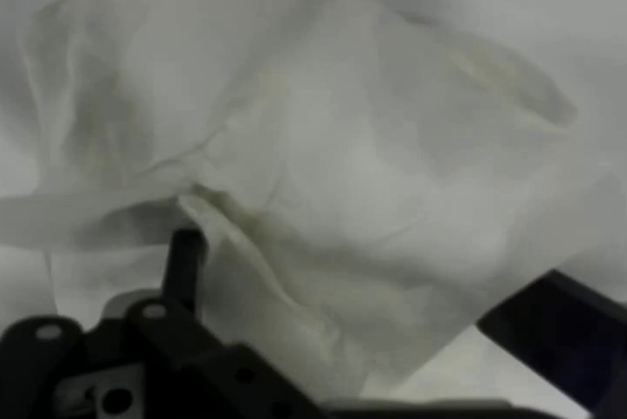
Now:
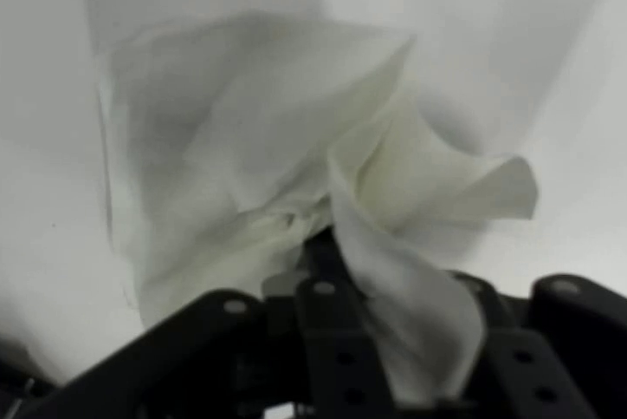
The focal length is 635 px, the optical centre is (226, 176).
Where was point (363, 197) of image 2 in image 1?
moved
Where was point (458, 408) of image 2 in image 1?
on the gripper
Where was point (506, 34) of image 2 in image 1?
out of view
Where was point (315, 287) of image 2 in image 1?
on the gripper
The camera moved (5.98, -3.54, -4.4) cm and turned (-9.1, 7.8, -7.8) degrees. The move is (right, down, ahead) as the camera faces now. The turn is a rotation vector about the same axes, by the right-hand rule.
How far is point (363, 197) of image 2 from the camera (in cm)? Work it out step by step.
In image 1: it moved, so can't triangulate
Depth by eye ≈ 16.1 cm
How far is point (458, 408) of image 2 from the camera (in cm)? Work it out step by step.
In image 1: it moves with the camera, so can't triangulate
Depth by eye ≈ 9.5 cm
